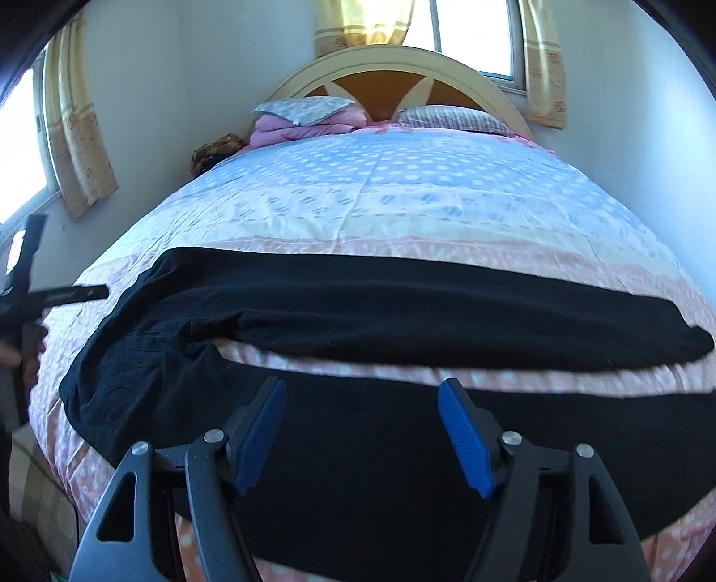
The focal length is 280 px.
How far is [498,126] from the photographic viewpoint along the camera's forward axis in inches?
40.85

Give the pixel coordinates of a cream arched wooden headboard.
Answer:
(389, 68)

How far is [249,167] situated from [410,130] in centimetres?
70.9

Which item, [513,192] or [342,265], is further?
[513,192]

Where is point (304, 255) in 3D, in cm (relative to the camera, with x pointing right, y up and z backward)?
(-6.9, 6.5, -32.9)

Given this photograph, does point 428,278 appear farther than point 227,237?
No

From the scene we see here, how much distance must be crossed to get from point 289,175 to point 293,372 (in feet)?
1.958

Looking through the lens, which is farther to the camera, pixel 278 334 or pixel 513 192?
pixel 513 192

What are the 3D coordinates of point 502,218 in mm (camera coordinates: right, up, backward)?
(225, 143, -380)

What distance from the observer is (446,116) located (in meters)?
1.103

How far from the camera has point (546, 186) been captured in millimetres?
509

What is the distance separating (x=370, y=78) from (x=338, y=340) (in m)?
1.711

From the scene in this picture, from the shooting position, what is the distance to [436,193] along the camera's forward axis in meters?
0.462

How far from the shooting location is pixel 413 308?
0.232m

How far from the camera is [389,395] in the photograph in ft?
0.581

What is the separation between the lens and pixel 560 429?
0.446 ft

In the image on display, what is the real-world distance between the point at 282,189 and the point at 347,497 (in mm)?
573

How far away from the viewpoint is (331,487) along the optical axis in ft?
0.458
